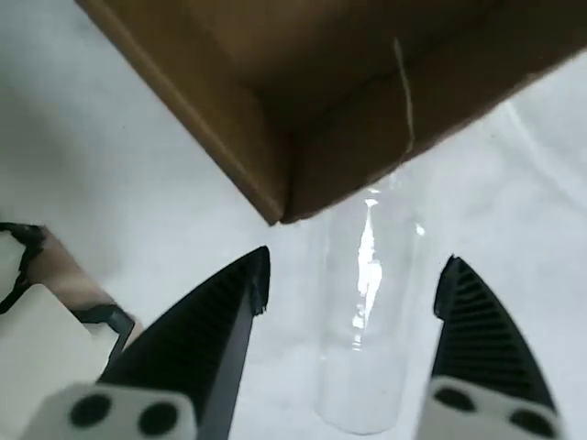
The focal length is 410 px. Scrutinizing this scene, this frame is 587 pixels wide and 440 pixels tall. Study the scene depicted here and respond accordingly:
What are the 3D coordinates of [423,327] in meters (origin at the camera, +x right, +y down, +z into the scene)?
(0.057, 0.050, 0.194)

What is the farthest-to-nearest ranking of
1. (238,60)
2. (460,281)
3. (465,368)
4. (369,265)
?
(369,265), (238,60), (460,281), (465,368)

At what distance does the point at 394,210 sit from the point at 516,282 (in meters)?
0.06

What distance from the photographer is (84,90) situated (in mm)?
148

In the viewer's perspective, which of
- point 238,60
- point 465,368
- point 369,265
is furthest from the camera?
point 369,265

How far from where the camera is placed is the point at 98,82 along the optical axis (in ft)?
0.48

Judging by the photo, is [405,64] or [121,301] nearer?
[405,64]

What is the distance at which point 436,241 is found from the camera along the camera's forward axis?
6.77 inches

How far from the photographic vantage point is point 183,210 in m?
0.17

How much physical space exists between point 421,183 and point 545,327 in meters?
0.09

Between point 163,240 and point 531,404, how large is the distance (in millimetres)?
141

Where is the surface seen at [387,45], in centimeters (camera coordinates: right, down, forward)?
(2.9, -5.9, 14.0)

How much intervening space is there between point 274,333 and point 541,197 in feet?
0.41

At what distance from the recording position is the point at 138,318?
19.4 centimetres

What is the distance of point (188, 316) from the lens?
4.07 inches

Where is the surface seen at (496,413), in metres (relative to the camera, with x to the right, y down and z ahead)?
(0.035, 0.035, 0.074)

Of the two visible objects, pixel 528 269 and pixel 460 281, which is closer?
pixel 460 281

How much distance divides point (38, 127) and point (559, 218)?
20.3 centimetres

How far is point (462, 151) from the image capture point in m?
0.15

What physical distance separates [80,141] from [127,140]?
1.8 centimetres

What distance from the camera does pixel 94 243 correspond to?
0.581ft

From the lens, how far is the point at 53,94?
150 millimetres
